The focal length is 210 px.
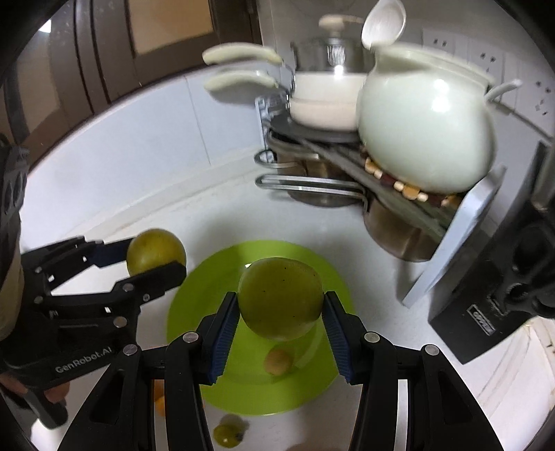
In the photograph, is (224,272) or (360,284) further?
(224,272)

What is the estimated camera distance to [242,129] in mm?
401

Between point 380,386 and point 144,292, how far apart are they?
12.3 cm

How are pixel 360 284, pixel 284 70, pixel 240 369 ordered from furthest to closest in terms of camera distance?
1. pixel 284 70
2. pixel 360 284
3. pixel 240 369

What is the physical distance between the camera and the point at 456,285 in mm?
223

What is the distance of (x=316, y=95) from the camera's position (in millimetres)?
239

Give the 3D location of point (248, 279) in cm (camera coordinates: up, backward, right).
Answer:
(-2.1, -10.5, -1.6)

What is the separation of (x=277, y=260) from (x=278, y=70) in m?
0.413

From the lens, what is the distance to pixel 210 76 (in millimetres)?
297

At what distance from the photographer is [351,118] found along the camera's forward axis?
0.774ft

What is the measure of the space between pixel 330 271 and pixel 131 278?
20.8 centimetres

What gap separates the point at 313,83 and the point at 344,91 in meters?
0.045

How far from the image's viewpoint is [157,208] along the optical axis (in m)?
0.408

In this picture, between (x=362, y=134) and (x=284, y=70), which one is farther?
(x=284, y=70)

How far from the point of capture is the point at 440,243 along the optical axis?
5.43 inches

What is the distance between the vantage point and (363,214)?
33.9 centimetres

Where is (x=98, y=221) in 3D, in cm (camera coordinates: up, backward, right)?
(3.7, -35.0, -41.0)
